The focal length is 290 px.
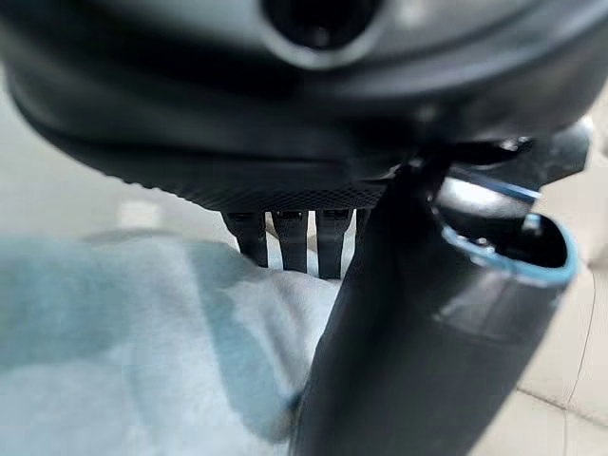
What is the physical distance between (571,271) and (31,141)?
204 millimetres

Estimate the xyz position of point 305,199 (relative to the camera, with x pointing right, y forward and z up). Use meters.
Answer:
(-0.004, 0.087, 0.012)

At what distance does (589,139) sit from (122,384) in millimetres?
153

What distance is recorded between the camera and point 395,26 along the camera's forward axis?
4.8cm

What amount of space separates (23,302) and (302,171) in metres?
0.112

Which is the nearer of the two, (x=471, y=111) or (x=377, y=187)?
(x=471, y=111)

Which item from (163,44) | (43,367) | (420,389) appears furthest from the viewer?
(43,367)

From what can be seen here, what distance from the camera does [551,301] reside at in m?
0.062

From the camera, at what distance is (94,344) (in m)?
0.105

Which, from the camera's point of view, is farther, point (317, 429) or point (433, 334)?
point (317, 429)

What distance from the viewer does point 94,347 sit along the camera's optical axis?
0.342ft

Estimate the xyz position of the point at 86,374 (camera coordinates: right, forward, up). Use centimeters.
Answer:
(-8.0, 9.9, -4.7)

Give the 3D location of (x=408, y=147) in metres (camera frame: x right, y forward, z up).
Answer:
(0.019, 0.059, 0.019)

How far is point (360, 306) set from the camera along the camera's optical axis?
2.91 inches

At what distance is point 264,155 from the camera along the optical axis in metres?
0.063

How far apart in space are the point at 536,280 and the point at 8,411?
0.147 metres

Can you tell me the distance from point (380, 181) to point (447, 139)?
22 millimetres

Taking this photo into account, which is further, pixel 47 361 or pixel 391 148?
pixel 47 361

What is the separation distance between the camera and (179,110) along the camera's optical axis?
0.053 metres

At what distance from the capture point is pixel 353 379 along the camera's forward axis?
3.09 inches

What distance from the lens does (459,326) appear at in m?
0.059

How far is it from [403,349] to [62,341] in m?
0.116

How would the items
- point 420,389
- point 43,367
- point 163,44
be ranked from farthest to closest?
point 43,367
point 420,389
point 163,44
